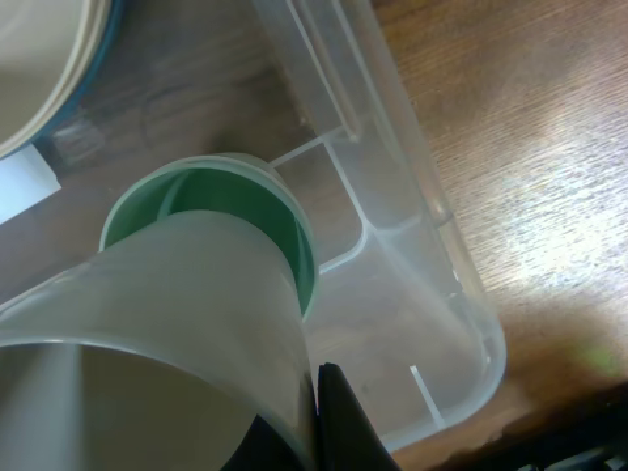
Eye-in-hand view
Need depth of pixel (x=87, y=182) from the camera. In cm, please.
Its depth is about 24.4 cm.
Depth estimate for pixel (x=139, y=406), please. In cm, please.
12.1 cm from the camera.
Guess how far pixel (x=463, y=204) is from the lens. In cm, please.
It's roughly 26.9 cm from the lens.
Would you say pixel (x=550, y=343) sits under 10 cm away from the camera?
no
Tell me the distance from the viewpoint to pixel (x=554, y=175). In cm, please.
Looks like 26.7 cm.
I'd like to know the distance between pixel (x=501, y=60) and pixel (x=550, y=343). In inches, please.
Around 8.0 in.
